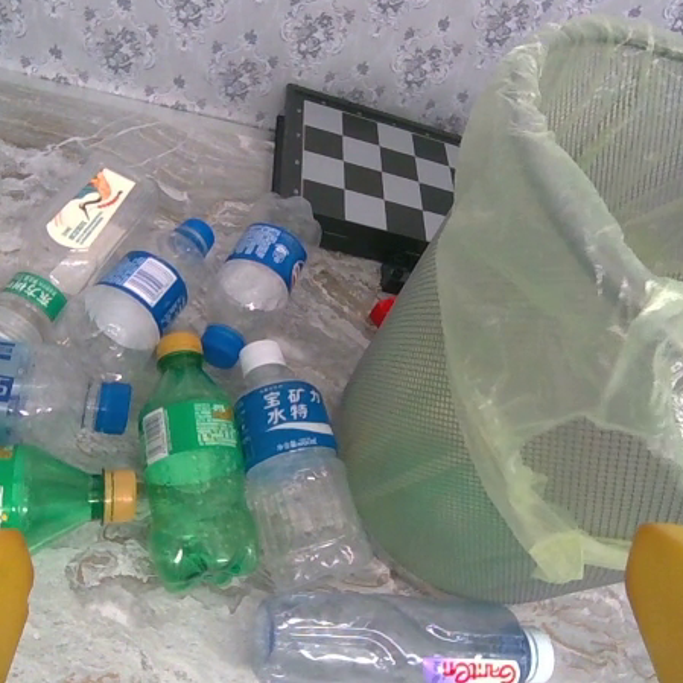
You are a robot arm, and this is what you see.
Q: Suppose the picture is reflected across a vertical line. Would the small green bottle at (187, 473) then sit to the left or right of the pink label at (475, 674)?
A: Right.
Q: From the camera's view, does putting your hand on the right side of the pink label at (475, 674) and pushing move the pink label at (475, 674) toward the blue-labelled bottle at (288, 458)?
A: Yes.
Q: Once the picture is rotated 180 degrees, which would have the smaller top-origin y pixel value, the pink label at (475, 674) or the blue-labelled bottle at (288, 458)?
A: The pink label.
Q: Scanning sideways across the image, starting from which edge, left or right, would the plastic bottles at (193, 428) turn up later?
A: Right.
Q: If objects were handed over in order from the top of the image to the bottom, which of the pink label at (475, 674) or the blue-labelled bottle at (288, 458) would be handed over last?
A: The pink label.
